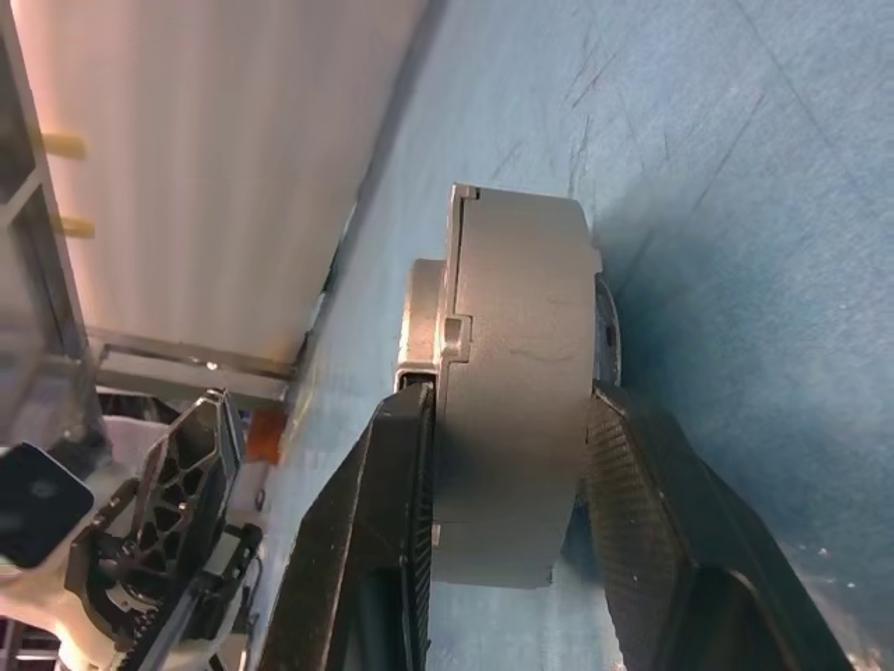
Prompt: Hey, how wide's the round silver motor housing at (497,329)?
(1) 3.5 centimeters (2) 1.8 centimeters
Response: (1) 3.5 centimeters

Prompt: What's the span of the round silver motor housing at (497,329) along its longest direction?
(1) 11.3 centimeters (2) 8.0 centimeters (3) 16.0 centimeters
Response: (2) 8.0 centimeters

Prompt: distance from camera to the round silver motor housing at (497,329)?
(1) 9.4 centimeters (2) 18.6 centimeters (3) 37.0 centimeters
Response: (1) 9.4 centimeters

